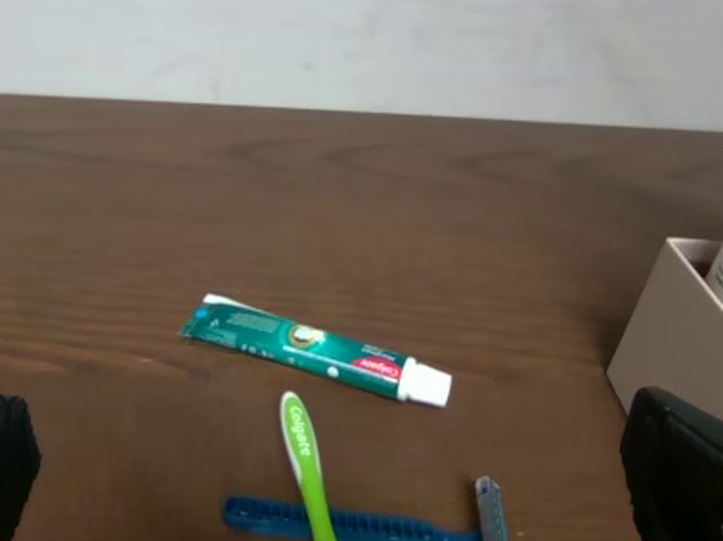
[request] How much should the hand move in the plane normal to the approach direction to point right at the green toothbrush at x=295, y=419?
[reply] Left 0.8 cm, down 13.7 cm.
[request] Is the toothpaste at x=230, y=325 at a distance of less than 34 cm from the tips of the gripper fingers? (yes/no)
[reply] Yes.
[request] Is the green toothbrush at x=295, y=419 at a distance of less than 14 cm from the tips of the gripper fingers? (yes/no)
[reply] No.
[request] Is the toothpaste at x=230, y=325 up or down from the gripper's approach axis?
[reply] Down.
